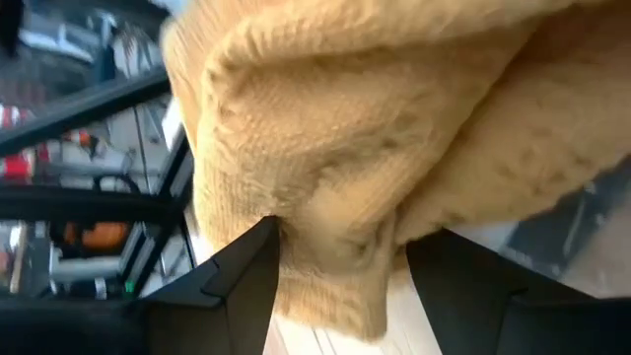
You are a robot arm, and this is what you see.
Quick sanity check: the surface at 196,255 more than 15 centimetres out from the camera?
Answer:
yes
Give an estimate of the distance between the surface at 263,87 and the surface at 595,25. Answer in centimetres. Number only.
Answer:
9.8
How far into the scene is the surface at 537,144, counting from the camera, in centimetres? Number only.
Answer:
9.6
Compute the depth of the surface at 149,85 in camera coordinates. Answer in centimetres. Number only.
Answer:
24.8
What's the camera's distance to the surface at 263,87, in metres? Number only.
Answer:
0.096
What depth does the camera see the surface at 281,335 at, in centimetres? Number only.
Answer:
23.3
